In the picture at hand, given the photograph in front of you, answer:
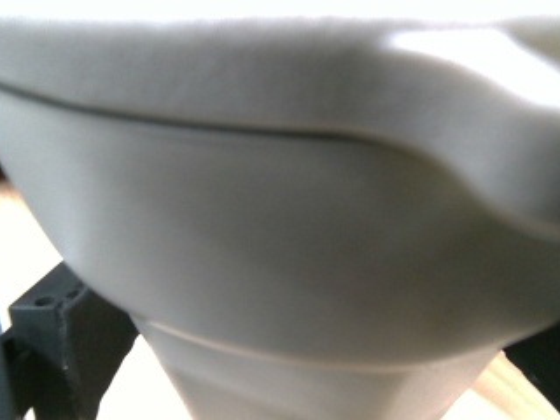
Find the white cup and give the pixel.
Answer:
(287,217)

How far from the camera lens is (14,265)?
308mm

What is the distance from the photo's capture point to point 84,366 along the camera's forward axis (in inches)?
2.74

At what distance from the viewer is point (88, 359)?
7.1 cm

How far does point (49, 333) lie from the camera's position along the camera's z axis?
0.214 ft

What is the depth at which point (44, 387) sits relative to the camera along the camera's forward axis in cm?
6.7

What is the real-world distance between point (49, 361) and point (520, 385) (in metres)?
0.262

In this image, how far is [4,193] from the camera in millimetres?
382

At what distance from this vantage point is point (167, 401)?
0.230 m

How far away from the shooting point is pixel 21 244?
0.326 m

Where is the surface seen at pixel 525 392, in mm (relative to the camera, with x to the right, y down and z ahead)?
(147, 109, 229)

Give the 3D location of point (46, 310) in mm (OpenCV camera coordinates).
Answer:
(-40, 17, 64)
